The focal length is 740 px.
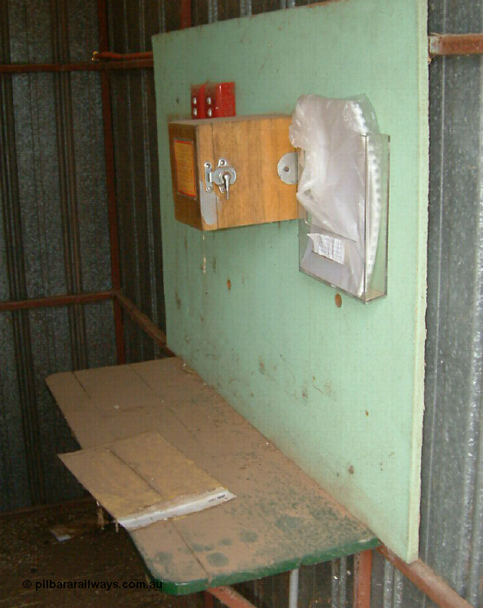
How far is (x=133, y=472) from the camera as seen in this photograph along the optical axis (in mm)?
2150

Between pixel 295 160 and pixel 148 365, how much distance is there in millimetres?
1457

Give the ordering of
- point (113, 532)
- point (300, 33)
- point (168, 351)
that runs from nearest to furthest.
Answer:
point (300, 33) → point (168, 351) → point (113, 532)

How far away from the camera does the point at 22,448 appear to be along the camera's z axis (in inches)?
189

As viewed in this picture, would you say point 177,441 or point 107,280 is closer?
point 177,441

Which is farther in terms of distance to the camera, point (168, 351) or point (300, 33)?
point (168, 351)

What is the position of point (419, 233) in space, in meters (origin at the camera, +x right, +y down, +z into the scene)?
(0.36, -0.14, 1.51)

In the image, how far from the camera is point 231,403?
2646mm

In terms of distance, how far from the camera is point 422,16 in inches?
55.6

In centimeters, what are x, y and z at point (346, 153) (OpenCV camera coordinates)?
(23, -34, 166)

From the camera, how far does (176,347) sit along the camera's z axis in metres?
3.22

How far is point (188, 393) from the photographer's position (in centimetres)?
278

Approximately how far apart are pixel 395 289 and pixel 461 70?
0.46m

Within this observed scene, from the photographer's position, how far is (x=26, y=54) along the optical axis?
435 cm

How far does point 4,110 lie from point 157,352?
1742 millimetres

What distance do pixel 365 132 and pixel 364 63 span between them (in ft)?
0.50

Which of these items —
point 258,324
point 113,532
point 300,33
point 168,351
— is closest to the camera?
point 300,33

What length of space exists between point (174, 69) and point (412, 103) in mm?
1496

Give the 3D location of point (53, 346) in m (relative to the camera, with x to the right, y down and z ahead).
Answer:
(-1.20, 0.27, 4.75)

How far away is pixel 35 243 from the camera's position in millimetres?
4566

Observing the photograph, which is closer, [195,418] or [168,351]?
[195,418]

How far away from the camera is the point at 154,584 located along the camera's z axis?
5.45 ft

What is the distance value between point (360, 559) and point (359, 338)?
60 centimetres
